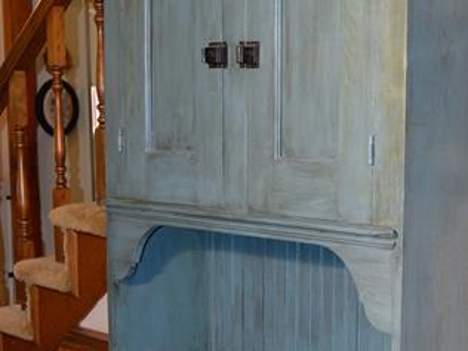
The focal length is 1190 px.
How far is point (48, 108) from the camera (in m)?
5.83
